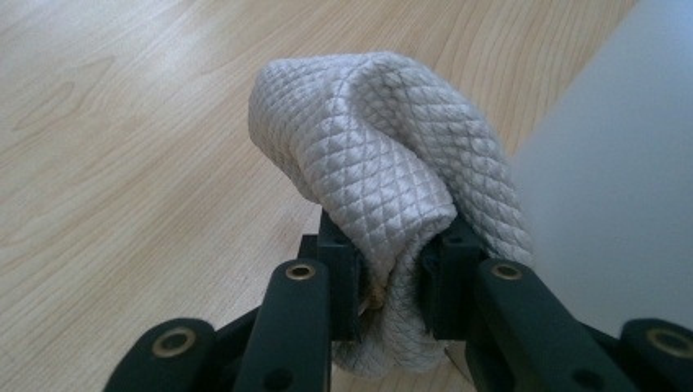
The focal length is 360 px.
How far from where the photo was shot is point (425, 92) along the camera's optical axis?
73 millimetres

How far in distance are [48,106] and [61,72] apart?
0.025m

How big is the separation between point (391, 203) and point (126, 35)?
21.9 cm

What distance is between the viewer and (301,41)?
0.704 feet

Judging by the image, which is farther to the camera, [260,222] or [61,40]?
[61,40]

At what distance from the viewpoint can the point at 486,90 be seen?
0.205 m

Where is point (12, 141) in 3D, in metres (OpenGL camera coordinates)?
(-0.160, 0.026, -0.168)

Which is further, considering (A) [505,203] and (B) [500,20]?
(B) [500,20]

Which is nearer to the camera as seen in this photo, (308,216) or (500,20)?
(308,216)

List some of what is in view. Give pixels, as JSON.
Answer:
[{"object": "bunched white quilted cloth", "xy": [384, 155]}]

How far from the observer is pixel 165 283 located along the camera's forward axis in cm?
14.1

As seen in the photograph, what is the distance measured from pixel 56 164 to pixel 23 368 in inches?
3.46

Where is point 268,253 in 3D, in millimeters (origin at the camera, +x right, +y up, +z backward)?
(-33, -24, -150)

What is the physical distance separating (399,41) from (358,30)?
0.088 feet

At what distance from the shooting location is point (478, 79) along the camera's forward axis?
20.9cm

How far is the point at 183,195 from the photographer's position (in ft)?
0.526

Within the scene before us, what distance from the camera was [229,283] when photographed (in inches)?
5.64

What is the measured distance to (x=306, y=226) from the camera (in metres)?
0.157
